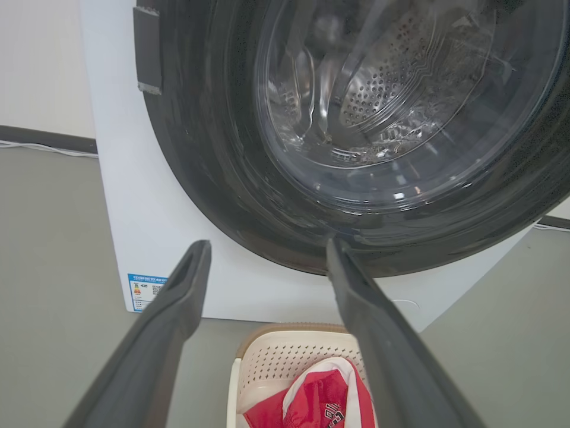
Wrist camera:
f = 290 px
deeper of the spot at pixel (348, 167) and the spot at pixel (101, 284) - the spot at pixel (101, 284)
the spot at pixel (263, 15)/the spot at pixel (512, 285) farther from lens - the spot at pixel (512, 285)
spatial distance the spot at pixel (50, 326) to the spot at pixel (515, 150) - 744 millimeters
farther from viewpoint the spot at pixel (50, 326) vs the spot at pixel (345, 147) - the spot at pixel (50, 326)
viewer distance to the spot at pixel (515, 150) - 342 millimeters
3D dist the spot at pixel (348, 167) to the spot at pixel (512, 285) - 737 millimeters
